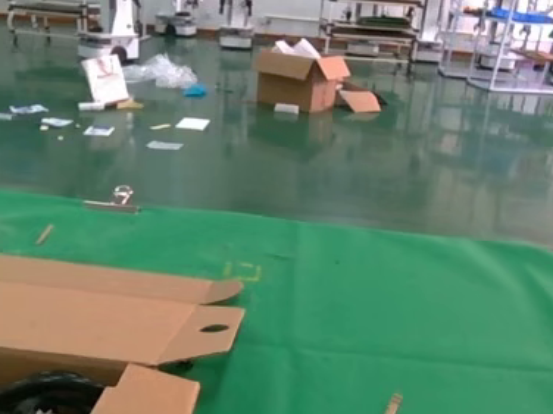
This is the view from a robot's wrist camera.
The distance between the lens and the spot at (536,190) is 3.1 m.
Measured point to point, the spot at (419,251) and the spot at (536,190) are 2.7 m apart.
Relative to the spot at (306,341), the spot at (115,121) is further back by 3.1 m.
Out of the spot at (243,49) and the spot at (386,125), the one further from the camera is the spot at (243,49).
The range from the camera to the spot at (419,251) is 0.7 m.
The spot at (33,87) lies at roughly 4.1 m from the camera.
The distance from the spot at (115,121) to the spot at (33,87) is 1.0 m.
